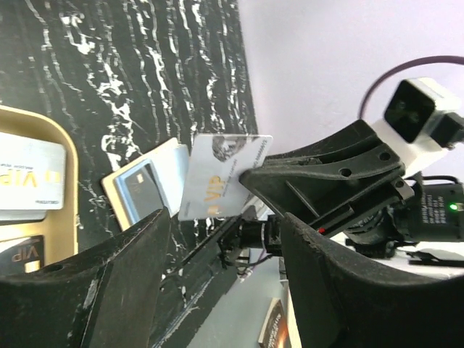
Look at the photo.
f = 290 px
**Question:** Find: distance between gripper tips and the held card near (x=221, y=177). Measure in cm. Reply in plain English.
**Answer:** The separation between the fingertips and the held card near (x=221, y=177) measures 5.3 cm.

